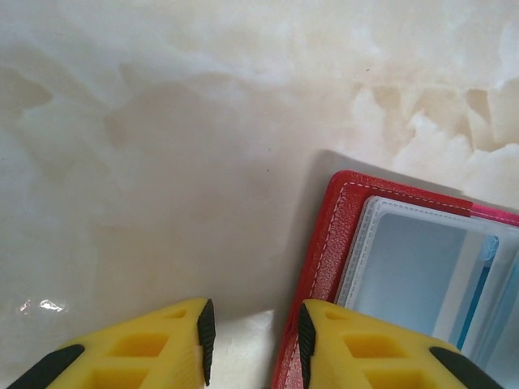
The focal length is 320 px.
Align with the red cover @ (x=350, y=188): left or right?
Right
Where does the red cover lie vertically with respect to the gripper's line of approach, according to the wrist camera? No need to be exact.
Up by 33 mm
